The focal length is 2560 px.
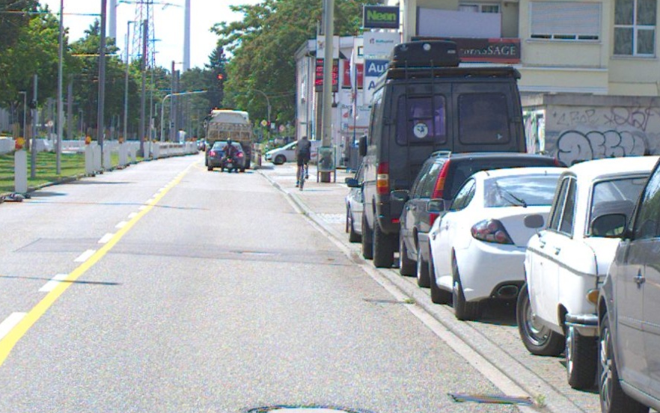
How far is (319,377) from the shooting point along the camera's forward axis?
1678cm

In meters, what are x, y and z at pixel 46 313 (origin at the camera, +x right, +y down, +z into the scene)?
(-2.37, 0.89, 21.40)

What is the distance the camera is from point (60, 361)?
17.3m

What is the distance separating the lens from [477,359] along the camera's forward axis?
18.6 metres

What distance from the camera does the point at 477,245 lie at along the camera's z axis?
22121mm

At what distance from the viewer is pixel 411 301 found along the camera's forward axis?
2566cm

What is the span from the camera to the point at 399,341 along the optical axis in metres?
20.0

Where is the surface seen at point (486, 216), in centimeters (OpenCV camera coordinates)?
(135, 9, 2225)

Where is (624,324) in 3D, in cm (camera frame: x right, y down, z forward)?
(161, 64, 1401)

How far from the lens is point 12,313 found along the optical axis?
2147cm

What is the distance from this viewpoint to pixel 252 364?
17.6 m

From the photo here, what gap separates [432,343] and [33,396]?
17.3 feet

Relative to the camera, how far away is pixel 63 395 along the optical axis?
601 inches
